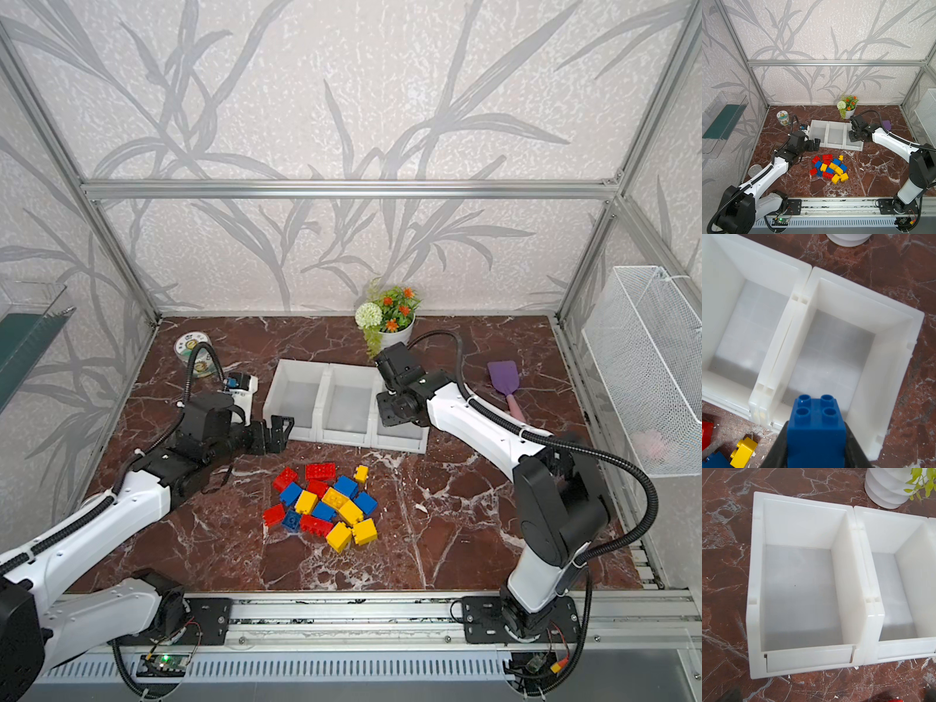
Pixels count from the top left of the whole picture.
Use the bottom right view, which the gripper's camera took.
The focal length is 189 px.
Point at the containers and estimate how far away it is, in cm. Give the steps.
Position in the image: (802, 501)
Opposite edges: (871, 508), (890, 661)
Apparent size = sqrt((890 - 871)**2 + (661 - 508)**2) = 154 px
Real size ~ 18.4 cm
Distance = focal length * real size / apparent size = 189 * 18.4 / 154 = 22.6 cm
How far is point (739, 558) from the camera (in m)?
0.260
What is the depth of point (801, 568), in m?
0.277
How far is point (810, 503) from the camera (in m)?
0.227
